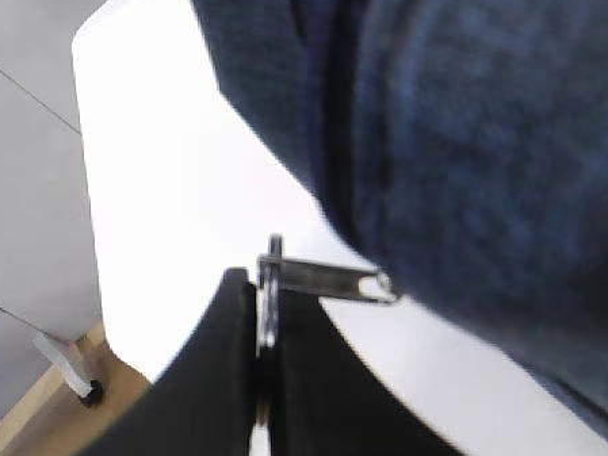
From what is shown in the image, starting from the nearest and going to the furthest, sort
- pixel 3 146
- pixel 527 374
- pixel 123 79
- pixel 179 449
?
pixel 179 449, pixel 527 374, pixel 123 79, pixel 3 146

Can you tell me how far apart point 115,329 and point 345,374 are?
0.28m

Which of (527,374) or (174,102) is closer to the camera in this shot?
(527,374)

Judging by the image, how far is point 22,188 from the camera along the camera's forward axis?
1242mm

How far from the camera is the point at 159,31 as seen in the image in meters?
0.51

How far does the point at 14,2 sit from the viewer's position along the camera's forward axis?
1.01 metres

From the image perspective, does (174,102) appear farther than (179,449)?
Yes

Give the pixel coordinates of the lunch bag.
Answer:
(481, 77)

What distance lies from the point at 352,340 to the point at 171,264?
131mm

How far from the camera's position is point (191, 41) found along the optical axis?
0.46m

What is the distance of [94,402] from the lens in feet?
4.86

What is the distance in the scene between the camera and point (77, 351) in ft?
5.10

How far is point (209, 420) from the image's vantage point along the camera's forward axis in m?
0.07

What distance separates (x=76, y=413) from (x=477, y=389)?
1.45 metres

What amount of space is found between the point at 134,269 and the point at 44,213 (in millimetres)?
1025

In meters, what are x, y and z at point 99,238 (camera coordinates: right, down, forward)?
(-0.125, 0.007, 0.401)

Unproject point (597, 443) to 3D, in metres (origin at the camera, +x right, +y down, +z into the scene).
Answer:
(0.076, 0.056, 0.185)

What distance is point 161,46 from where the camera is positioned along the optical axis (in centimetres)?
48.8
